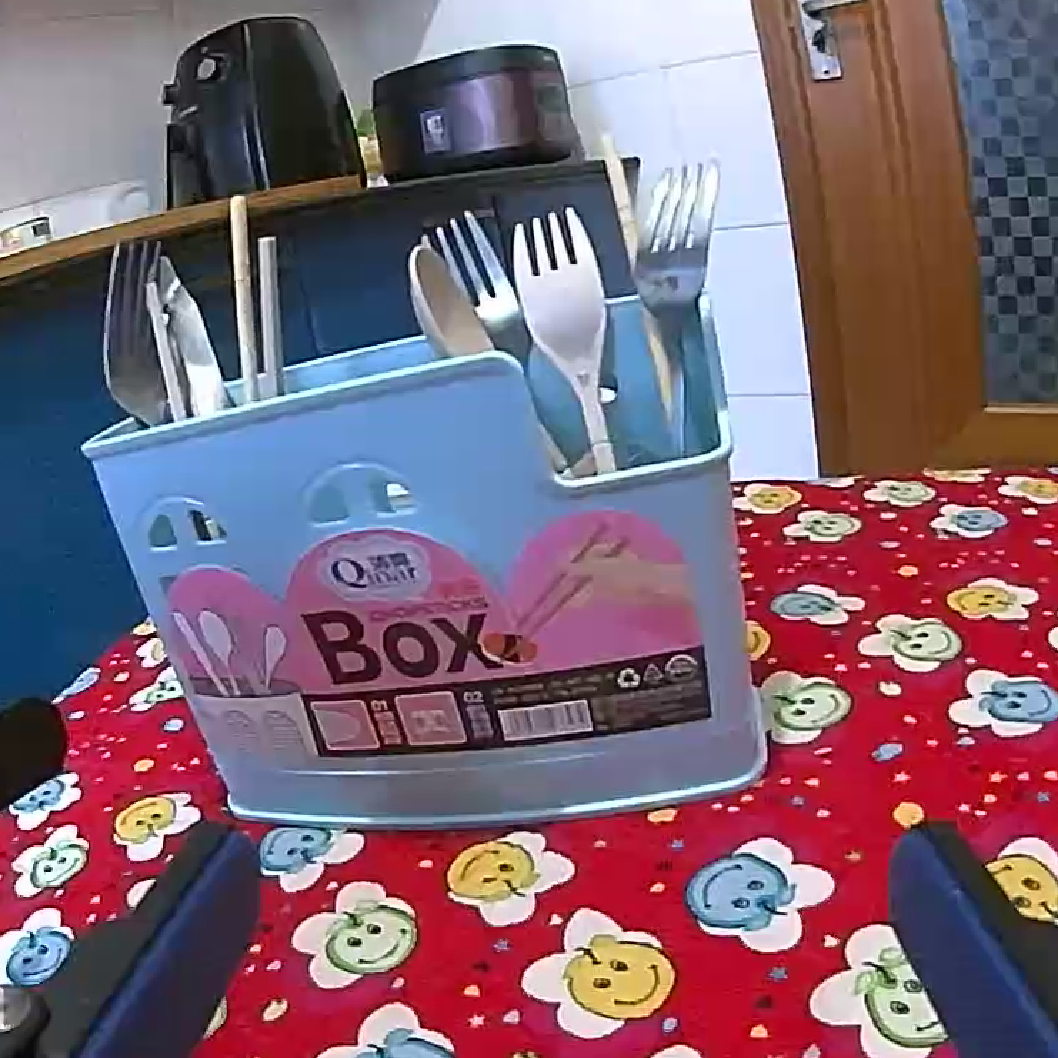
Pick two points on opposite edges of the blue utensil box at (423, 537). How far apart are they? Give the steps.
True size ≈ 15.8 cm
Edges: (391, 342), (471, 824)
Apparent size = sqrt((471 - 391)^2 + (824 - 342)^2) = 489 px
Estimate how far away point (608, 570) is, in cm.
23.2
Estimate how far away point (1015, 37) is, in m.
0.993
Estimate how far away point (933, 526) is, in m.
0.405
